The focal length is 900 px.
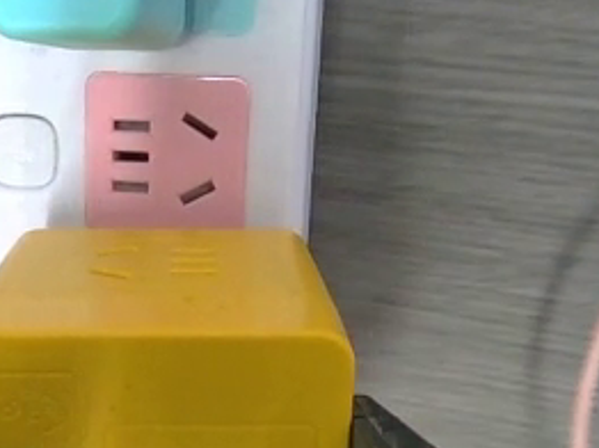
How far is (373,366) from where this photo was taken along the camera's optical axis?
0.724 feet

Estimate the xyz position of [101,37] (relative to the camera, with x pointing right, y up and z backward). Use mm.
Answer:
(-31, 29, -140)

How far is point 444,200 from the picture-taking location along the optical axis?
8.33 inches

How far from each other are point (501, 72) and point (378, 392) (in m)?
0.079

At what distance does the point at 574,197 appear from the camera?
8.13 inches

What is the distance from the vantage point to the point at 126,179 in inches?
7.24

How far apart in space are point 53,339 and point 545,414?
0.441 feet

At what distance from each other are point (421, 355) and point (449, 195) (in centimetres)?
3.9

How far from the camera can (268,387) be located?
124mm

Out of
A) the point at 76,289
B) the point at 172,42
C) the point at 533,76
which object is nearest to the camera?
the point at 76,289

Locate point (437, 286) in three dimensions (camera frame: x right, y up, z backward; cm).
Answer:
(3.2, -1.5, -21.5)

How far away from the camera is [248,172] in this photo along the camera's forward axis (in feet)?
0.606

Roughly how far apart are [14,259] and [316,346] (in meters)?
0.060

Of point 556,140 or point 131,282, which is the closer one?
point 131,282

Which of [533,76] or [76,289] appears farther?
[533,76]

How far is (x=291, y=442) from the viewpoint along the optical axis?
126 millimetres

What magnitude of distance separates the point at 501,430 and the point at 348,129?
0.263 feet

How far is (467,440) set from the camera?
0.219 metres

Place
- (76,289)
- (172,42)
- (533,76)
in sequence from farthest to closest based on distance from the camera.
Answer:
(533,76), (172,42), (76,289)

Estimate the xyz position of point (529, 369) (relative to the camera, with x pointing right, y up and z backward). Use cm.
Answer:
(5.2, -3.4, -21.4)

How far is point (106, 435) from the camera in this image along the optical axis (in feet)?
0.402

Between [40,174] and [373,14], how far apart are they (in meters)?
0.082
